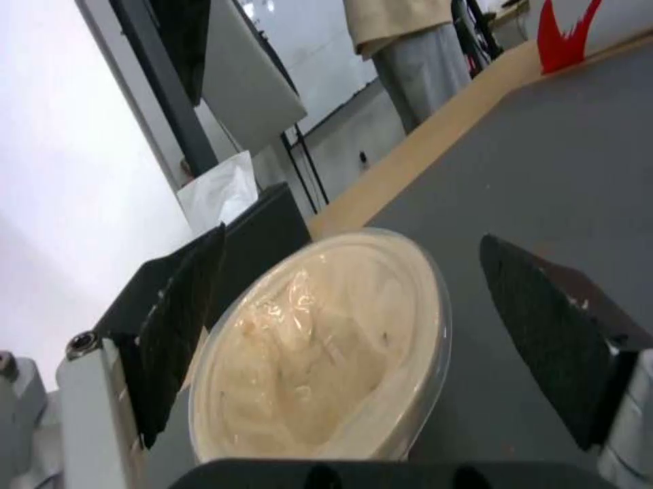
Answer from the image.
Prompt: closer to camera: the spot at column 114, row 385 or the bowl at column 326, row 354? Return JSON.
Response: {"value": "spot at column 114, row 385"}

